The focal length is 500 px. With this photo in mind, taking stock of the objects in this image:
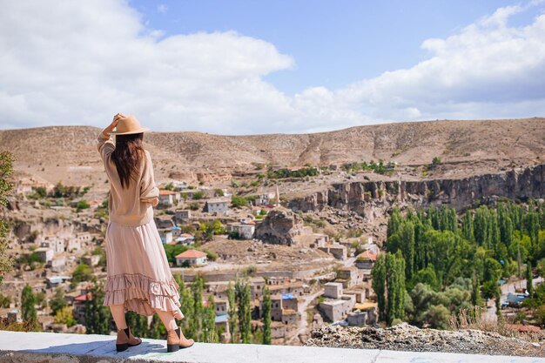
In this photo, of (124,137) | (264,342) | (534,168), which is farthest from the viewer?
(534,168)

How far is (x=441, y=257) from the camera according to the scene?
88.8ft

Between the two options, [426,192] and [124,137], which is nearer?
[124,137]

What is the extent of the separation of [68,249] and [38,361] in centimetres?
3473

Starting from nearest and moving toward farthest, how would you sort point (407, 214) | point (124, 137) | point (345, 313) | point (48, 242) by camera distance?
point (124, 137)
point (345, 313)
point (48, 242)
point (407, 214)

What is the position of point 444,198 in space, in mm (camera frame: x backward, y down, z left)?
(-56906, 1991, -19658)

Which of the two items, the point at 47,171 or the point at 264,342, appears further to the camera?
the point at 47,171

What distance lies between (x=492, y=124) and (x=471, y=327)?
80009 millimetres

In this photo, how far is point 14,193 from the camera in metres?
42.1

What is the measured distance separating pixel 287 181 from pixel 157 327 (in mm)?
38920

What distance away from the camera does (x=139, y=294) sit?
3600 mm

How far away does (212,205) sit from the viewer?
44.9 m

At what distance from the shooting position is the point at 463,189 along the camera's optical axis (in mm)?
56438

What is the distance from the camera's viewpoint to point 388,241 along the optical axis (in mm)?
33438

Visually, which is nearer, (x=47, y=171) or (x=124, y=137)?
(x=124, y=137)

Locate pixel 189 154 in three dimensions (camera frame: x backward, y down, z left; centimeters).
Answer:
(-7838, -425, 1309)

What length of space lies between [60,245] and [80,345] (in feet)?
112

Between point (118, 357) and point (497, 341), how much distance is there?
3047 mm

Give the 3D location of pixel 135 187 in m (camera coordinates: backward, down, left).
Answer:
(-3.59, 0.04, 0.99)

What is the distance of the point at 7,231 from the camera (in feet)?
26.5

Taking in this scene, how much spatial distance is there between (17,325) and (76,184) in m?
55.0

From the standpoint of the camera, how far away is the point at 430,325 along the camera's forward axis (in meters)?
20.5

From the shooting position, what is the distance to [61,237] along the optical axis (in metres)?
36.6
